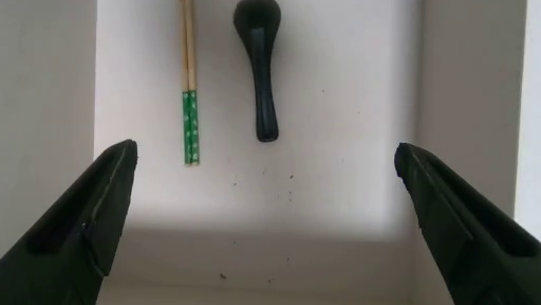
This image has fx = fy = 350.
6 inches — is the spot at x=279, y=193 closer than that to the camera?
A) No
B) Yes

A

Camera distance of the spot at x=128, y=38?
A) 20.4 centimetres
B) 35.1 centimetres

B

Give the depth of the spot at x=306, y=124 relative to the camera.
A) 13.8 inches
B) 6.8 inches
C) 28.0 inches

A

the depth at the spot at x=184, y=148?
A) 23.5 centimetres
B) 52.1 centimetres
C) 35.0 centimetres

C

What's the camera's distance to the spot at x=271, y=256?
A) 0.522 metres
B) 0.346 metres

B

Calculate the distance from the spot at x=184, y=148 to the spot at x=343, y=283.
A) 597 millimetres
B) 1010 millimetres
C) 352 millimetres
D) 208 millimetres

D

